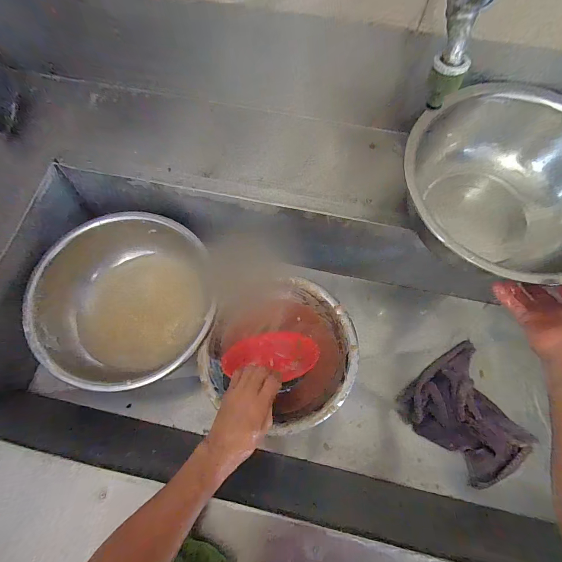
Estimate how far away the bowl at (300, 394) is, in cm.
57.6
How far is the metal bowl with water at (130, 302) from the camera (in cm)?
59.7
